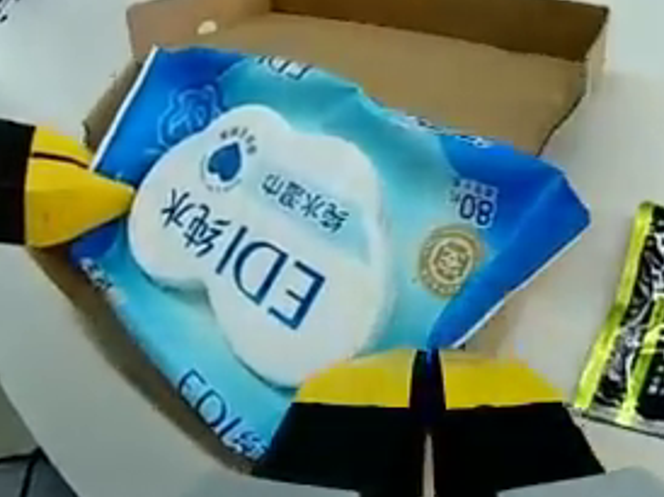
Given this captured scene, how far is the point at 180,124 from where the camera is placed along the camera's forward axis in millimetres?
190

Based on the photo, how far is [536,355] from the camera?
0.24 m

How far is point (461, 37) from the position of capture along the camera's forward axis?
33.1 cm

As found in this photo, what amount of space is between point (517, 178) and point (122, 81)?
1.011 feet

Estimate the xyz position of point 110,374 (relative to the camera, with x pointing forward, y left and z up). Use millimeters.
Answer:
(332, 157, -95)

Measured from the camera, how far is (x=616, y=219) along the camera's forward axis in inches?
9.80

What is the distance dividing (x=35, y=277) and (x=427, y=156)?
0.41 m

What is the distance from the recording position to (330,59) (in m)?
0.34

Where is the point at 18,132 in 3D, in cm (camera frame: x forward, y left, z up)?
(17.6, 12.9, 3.7)

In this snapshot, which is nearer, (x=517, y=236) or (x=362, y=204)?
(x=517, y=236)

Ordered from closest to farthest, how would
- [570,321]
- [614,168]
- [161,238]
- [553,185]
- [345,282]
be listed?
[553,185] → [345,282] → [161,238] → [570,321] → [614,168]

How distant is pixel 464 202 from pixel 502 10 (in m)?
0.23

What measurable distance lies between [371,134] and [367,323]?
5.7 cm

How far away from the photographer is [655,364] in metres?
0.21

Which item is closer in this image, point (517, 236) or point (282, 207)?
point (517, 236)

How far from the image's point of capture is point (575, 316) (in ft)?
0.78

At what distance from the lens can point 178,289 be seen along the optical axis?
165mm

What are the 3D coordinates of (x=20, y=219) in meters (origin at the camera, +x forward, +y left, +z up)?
(0.158, 0.111, 0.003)

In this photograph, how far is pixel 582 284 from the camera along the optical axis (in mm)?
243

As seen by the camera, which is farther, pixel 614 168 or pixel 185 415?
pixel 185 415

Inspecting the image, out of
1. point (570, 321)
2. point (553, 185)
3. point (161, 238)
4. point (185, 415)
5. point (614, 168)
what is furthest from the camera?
point (185, 415)

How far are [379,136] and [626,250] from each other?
0.561 ft

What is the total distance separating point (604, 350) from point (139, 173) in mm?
223
